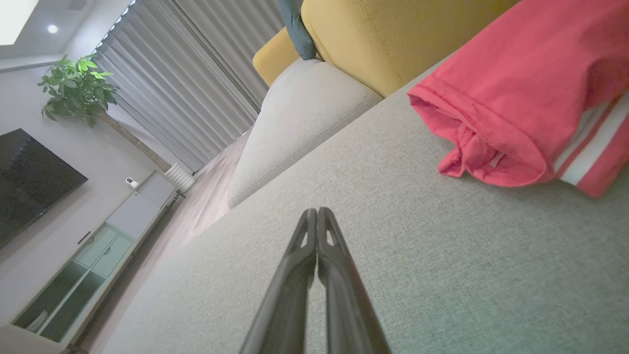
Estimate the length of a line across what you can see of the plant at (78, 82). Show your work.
True size ~ 70.2 cm
Edges: (73, 117), (83, 57)
Size in pixels = sqrt((83 - 73)**2 + (117 - 57)**2) = 61 px
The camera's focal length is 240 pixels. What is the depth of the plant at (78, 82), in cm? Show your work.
Distance from the camera = focal length * true size / size in pixels = 240 * 70.2 / 61 = 276.2 cm
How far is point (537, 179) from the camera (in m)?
0.140
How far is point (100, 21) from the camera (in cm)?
293.8
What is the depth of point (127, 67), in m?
3.263
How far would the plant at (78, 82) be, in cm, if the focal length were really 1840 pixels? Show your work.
Distance from the camera = focal length * true size / size in pixels = 1840 * 70.2 / 61 = 2117.5 cm
